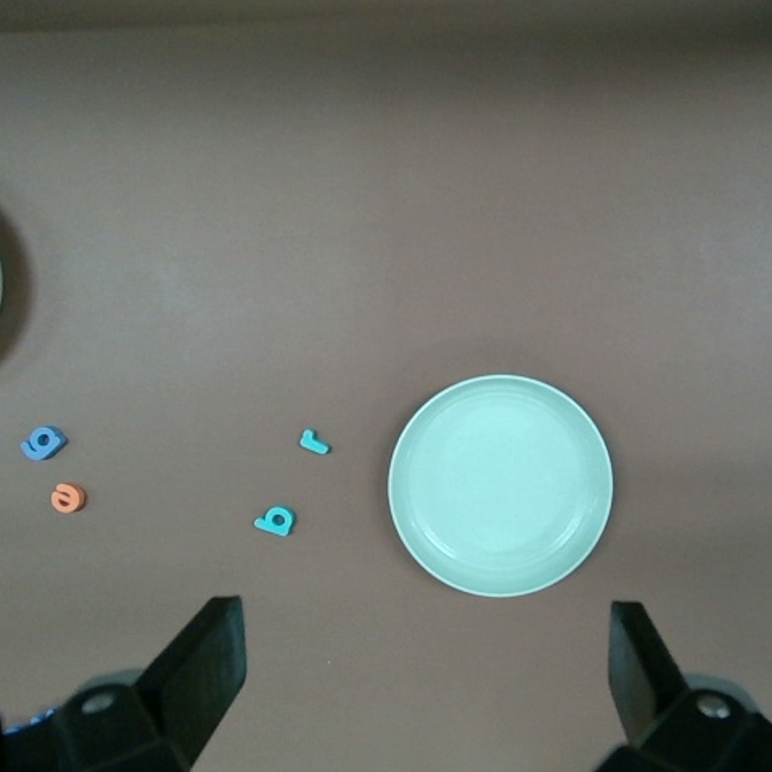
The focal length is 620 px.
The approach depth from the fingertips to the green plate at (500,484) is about 0.40 m.
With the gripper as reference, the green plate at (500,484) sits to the right.
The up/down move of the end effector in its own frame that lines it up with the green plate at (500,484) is 0.08 m down.
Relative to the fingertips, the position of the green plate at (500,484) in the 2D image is higher.
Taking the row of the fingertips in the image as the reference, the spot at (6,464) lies above it.
